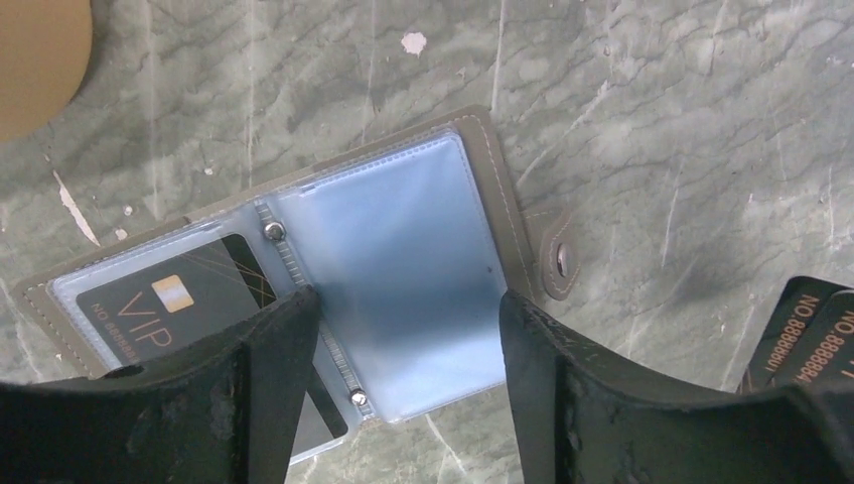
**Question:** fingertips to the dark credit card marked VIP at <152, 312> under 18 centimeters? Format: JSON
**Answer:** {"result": true}

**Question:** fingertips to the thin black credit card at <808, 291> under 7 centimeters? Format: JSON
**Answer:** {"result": false}

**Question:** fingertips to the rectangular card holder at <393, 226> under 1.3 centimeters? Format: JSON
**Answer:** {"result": false}

